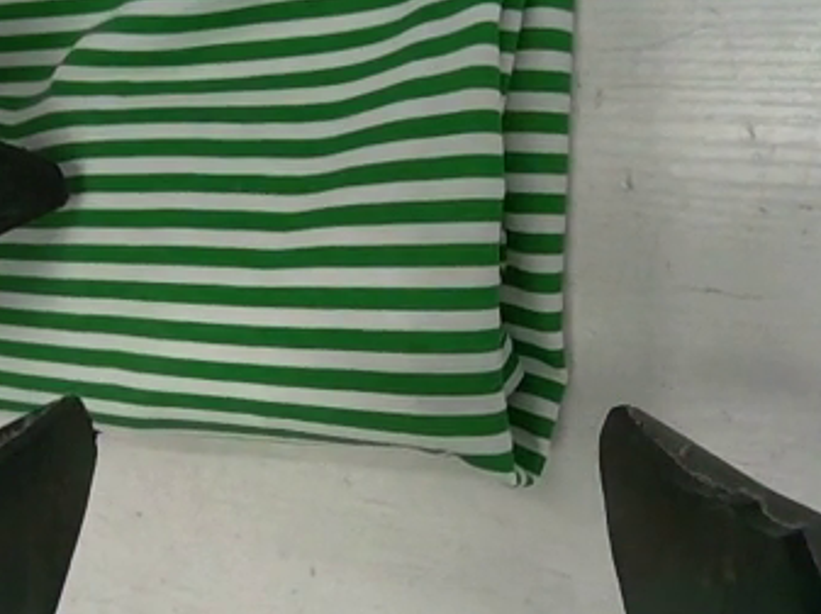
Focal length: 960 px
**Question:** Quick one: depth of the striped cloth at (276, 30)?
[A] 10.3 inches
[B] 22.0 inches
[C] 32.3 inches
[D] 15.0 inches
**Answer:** [A] 10.3 inches

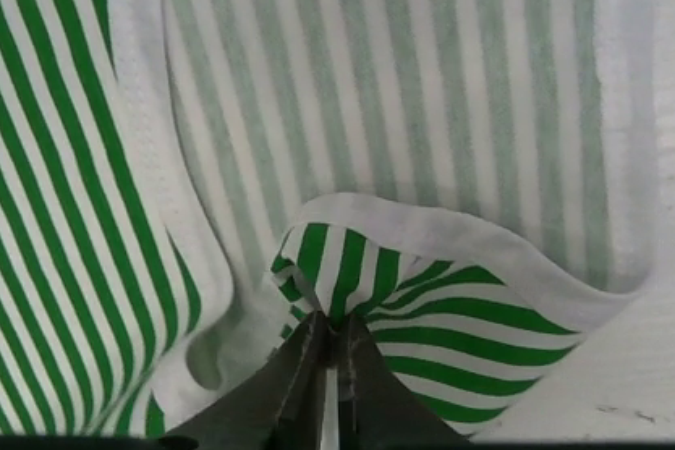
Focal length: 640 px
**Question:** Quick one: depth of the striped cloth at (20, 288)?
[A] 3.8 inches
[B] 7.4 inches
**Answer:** [B] 7.4 inches

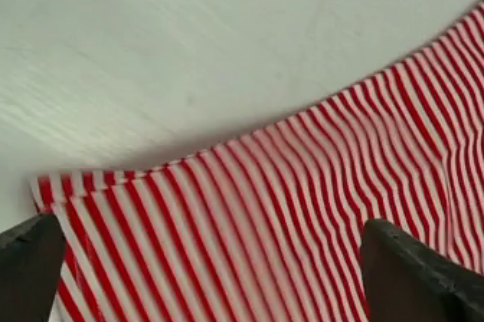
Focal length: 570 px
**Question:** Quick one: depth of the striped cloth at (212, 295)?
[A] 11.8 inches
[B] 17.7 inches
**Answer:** [A] 11.8 inches

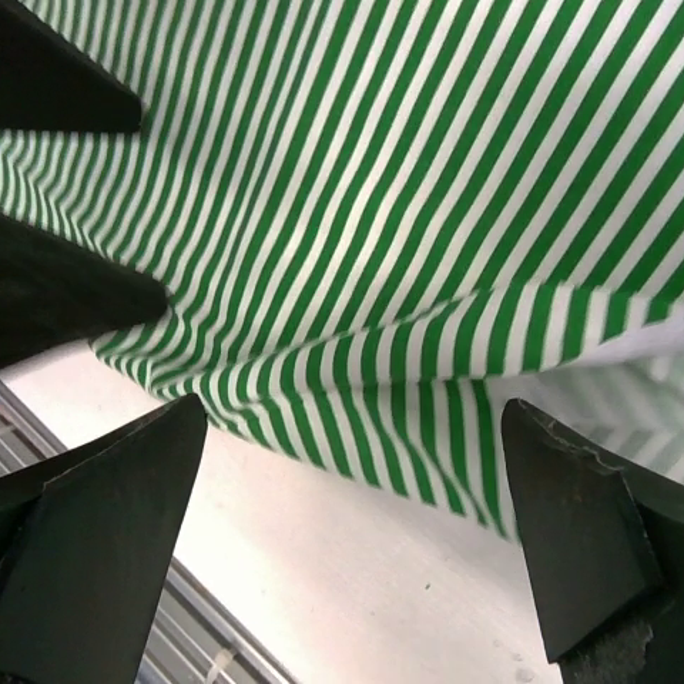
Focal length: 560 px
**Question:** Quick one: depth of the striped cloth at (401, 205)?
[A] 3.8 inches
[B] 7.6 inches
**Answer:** [B] 7.6 inches

